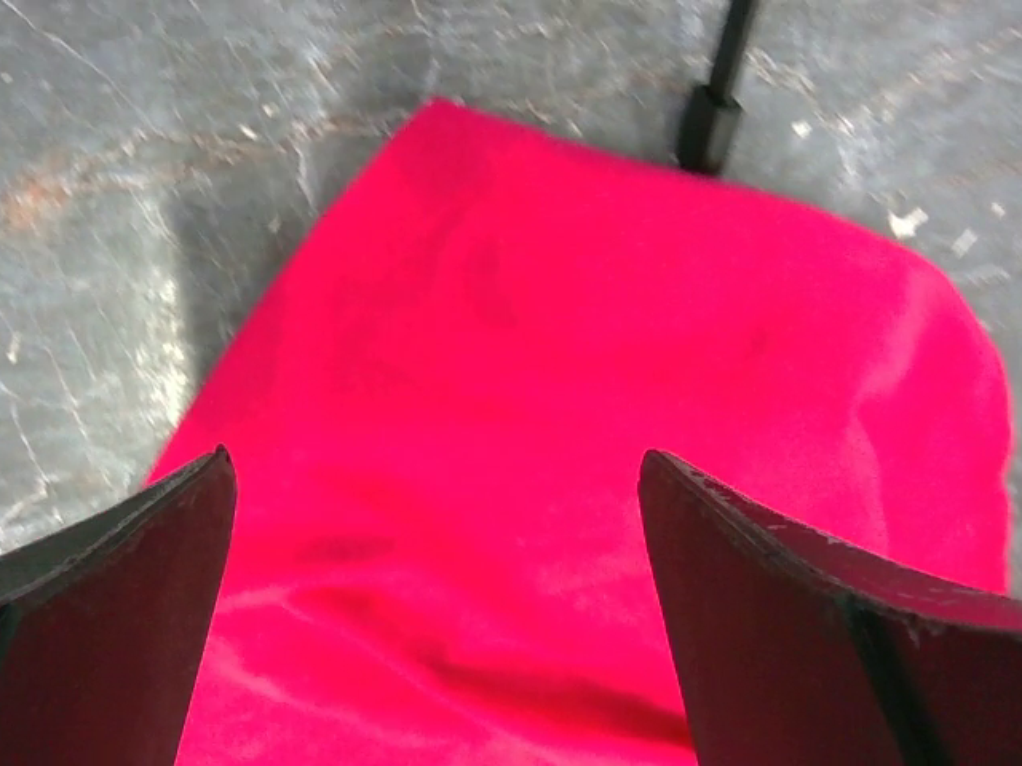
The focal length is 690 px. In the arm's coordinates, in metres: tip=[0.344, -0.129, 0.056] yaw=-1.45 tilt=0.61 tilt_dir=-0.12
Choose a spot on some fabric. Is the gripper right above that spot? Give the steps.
Fabric: pixel (551, 307)
Where the gripper would land: (413, 409)
Gap right in the image ≈ 0.037 m
Gap up in the image ≈ 0.027 m
Image right, in the arm's axes = (cos(yaw), sin(yaw)) = (cos(-1.45), sin(-1.45)) = (0.121, -0.993)
Image up, in the arm's axes = (-sin(yaw), cos(yaw)) = (0.993, 0.121)
Move = gap right × image right + gap up × image up = 0.037 × (0.121, -0.993) + 0.027 × (0.993, 0.121) = (0.031, -0.033) m
New position = tip + move = (0.344, -0.129) + (0.031, -0.033) = (0.375, -0.162) m
Length of the move = √(0.031² + (-0.033)²) = 0.045 m
Lined up (within 0.02 m)? 0.045 ≥ 0.02, so no
